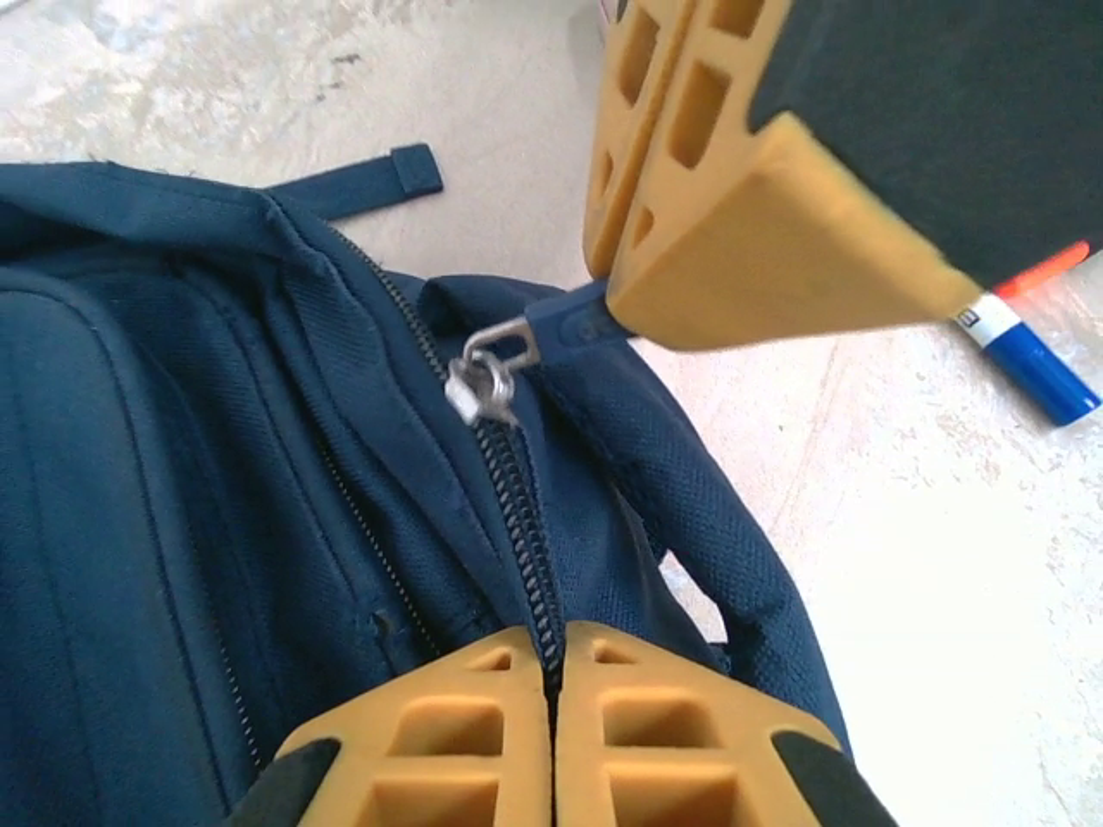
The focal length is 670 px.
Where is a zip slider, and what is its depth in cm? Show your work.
Pixel: (573, 323)
Edges: (455, 409), (605, 294)
Size in pixels = √((605 - 455)² + (409 - 294)²) = 189 px
True size ≈ 2.6 cm
Depth = focal length × true size / size in pixels = 670 × 2.6 / 189 = 9.2 cm
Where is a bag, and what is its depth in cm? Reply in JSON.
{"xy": [259, 521], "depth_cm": 12.7}
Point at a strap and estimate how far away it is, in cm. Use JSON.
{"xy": [392, 180], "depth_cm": 25.2}
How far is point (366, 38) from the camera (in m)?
0.29
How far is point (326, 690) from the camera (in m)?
0.12
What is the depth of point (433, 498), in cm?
11.6
